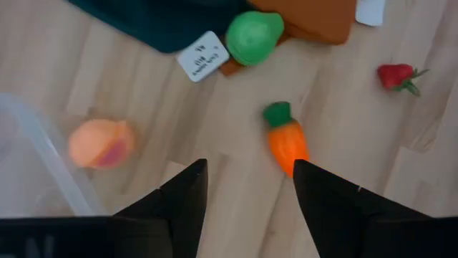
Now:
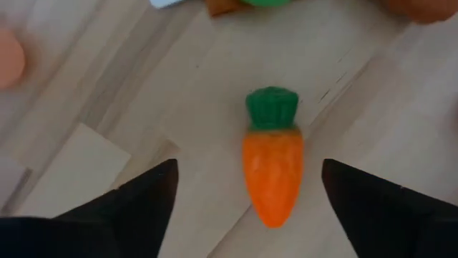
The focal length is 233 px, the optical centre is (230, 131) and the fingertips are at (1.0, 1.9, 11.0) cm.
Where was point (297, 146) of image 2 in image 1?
[298, 129]
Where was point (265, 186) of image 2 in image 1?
[289, 157]
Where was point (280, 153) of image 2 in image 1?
[290, 135]
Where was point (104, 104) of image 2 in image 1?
[180, 144]
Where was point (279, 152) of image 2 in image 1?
[290, 135]
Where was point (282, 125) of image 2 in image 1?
[286, 120]
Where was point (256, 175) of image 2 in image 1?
[282, 152]
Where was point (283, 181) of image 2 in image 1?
[298, 150]
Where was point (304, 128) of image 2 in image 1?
[298, 119]
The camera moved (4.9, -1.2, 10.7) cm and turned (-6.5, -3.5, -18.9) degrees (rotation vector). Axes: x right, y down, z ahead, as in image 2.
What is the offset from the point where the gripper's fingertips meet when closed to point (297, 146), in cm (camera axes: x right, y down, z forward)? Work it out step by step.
Match in image 1: (298, 129)
Lens distortion: small, but the shift is too small to rely on once the turn is undone
Depth: about 14.1 cm
Right of the camera = (x - centre x) * depth / focal length = (297 - 230) * 14.1 / 233 = 4.1 cm
Down from the camera = (y - centre y) * depth / focal length = (146 - 131) * 14.1 / 233 = 0.9 cm
From the fingertips = (right, down, depth) - fingertips = (4.1, 0.9, 14.1) - (1.0, 1.9, 11.0) = (3.1, -1.0, 3.1) cm
Would the fingertips close on that exact spot? no
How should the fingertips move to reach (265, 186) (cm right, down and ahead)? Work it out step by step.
Match in image 1: (289, 157)
Lens distortion: small
With the camera's turn undone = (289, 157) rotated by (6.5, 3.5, 18.9) degrees = (296, 151)
Parallax in y = 151 - 186 = -35 px
Pixels from centre = 151 - 131 = 20 px
Depth = (focal length * move down - pixels from centre * move ahead) / parallax = (233 * (-1.2) - 20 * 10.7) / (-35) = (-279.6 - 214) / (-35) = -493.6 / (-35) = 14.1 cm
Right of the camera = (x - centre x) * depth / focal length = (265 - 230) * 14.1 / 233 = 2.1 cm
Down from the camera = (y - centre y) * depth / focal length = (186 - 131) * 14.1 / 233 = 3.3 cm
From the fingertips = (right, down, depth) - fingertips = (2.1, 3.3, 14.1) - (1.0, 1.9, 11.0) = (1.1, 1.4, 3.1) cm
Would the fingertips close on that exact spot? no
